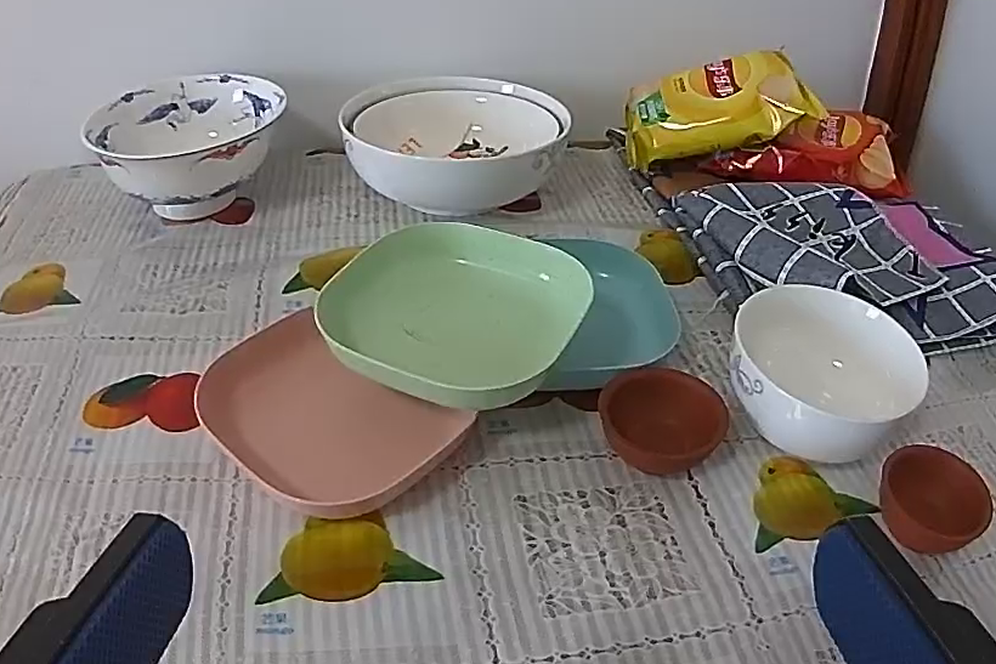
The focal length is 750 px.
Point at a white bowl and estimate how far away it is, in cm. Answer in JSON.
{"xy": [824, 372], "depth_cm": 43.5}
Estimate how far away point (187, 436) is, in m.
0.395
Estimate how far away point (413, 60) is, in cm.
69.7
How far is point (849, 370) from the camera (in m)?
0.429
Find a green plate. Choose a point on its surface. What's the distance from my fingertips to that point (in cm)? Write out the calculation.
Where the fingertips would meet: at (504, 505), depth ≈ 13.1 cm
Green plate: at (446, 311), depth ≈ 44.8 cm
Ahead = object depth − fingertip depth = 44.8 − 13.1 = 31.7 cm
Right of the fingertips ≈ -3.5 cm
Down from the fingertips ≈ -3.4 cm
Straight-line distance = √(ahead² + right² + down²) = √(31.7² + (-3.5)² + (-3.4)²) = 32.1 cm
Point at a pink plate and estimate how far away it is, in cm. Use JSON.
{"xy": [324, 437], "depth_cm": 39.6}
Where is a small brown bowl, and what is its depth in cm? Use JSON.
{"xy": [662, 420], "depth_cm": 41.3}
